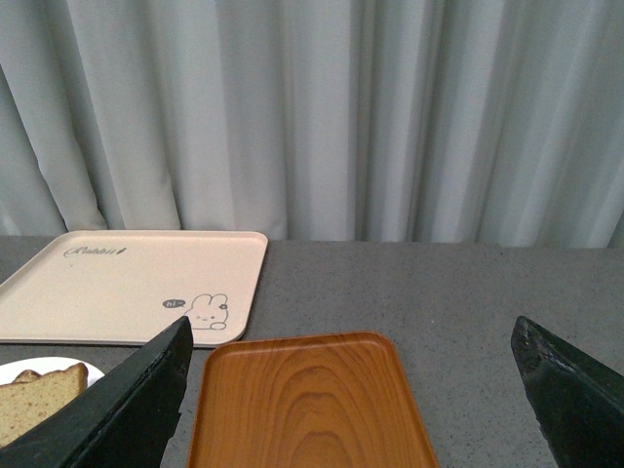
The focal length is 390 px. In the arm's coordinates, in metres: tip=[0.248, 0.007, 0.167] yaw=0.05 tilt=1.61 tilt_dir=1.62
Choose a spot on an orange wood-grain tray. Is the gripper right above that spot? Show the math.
Orange wood-grain tray: at (326, 400)
Going straight down, the gripper lands: below the image
Offset right in the image ≈ -0.002 m
Offset up in the image ≈ 0.198 m
Image right, in the arm's axes = (cos(yaw), sin(yaw)) = (cos(0.05), sin(0.05)) = (0.999, 0.050)
Image up, in the arm's axes = (-sin(yaw), cos(yaw)) = (-0.050, 0.999)
Move = offset right · image right + offset up · image up = -0.002 · (0.999, 0.050) + 0.198 · (-0.050, 0.999) = (-0.012, 0.198) m
New position = tip + move = (0.248, 0.007) + (-0.012, 0.198) = (0.236, 0.205) m
Distance to move = √((-0.012)² + 0.198²) = 0.198 m
Lined up (within 0.02 m)? 0.198 ≥ 0.02, so no
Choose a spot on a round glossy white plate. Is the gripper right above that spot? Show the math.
Round glossy white plate: at (40, 365)
Going straight down, the gripper lands: below the image
Offset right in the image ≈ -0.307 m
Offset up in the image ≈ 0.224 m
Image right, in the arm's axes = (cos(yaw), sin(yaw)) = (cos(0.05), sin(0.05)) = (0.999, 0.050)
Image up, in the arm's axes = (-sin(yaw), cos(yaw)) = (-0.050, 0.999)
Move = offset right · image right + offset up · image up = -0.307 · (0.999, 0.050) + 0.224 · (-0.050, 0.999) = (-0.318, 0.208) m
New position = tip + move = (0.248, 0.007) + (-0.318, 0.208) = (-0.070, 0.215) m
Distance to move = √((-0.318)² + 0.208²) = 0.380 m
Lined up (within 0.02 m)? 0.380 ≥ 0.02, so no
